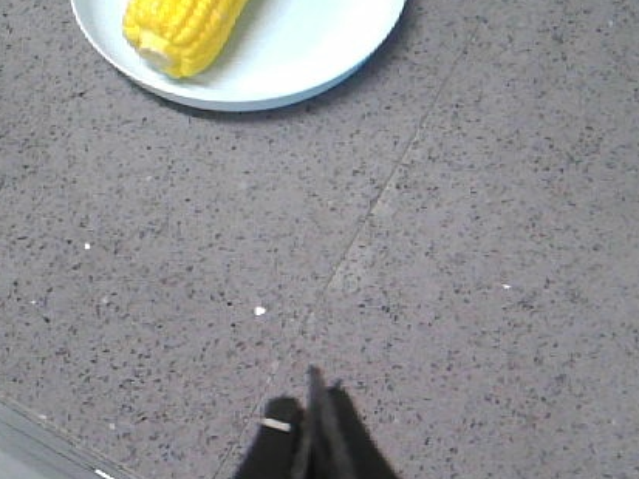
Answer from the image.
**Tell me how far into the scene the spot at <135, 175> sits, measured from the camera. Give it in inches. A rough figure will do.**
15

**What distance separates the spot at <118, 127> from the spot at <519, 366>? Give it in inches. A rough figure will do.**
9

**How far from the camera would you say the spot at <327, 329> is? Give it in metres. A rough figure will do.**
0.34

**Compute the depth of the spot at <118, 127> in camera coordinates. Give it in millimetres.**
388

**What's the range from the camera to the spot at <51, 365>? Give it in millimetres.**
326

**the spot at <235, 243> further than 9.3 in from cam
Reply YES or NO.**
YES

